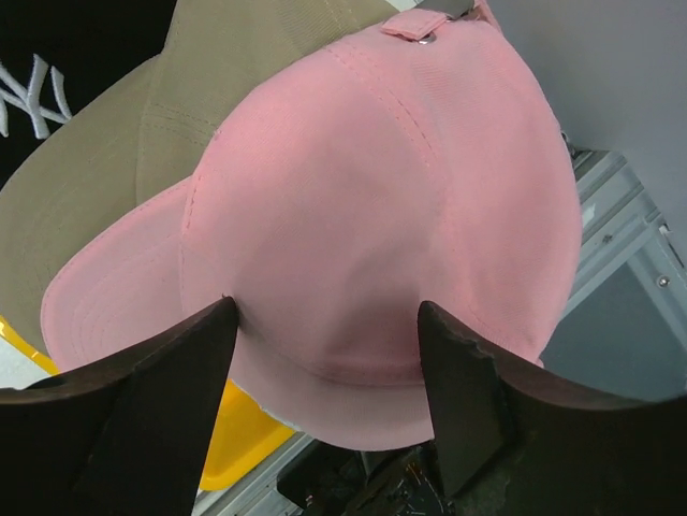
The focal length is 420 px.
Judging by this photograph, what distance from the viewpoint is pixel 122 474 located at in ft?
0.242

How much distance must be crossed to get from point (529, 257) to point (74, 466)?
14.5 centimetres

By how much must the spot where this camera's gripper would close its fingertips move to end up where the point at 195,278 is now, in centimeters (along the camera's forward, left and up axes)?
(0.6, 4.8, 1.1)

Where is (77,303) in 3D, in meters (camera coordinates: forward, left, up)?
(0.192, 0.123, -0.018)

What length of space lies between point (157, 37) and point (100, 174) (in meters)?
0.063

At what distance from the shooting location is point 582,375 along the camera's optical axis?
0.395 metres

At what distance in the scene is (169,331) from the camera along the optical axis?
0.364 ft

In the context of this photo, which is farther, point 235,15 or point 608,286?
point 608,286

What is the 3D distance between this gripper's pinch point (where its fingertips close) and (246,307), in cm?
2.8

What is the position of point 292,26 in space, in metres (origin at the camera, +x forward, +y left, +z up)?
(0.158, 0.019, 0.090)

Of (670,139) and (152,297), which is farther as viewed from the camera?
(670,139)

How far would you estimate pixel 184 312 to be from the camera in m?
0.172

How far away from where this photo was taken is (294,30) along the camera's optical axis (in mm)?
158

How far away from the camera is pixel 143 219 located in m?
0.169

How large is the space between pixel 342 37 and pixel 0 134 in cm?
15.0

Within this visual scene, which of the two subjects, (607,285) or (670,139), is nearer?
(670,139)

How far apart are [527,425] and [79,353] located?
216 millimetres

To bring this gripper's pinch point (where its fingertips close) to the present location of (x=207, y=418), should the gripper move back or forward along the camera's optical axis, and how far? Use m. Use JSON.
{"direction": "back", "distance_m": 0.032}

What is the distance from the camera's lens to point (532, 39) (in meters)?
0.303

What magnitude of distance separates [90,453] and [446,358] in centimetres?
7.9

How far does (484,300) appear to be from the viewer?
150 millimetres

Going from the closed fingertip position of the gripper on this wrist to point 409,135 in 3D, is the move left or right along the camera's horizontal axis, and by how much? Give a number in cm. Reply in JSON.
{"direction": "right", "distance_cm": 2.8}

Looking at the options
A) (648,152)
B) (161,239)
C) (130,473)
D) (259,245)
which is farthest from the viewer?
(648,152)

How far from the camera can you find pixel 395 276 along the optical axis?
143 millimetres

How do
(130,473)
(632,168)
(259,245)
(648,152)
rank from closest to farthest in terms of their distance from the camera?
1. (130,473)
2. (259,245)
3. (648,152)
4. (632,168)

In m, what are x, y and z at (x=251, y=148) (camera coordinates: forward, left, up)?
(0.139, 0.030, 0.038)

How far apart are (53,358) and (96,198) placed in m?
0.089
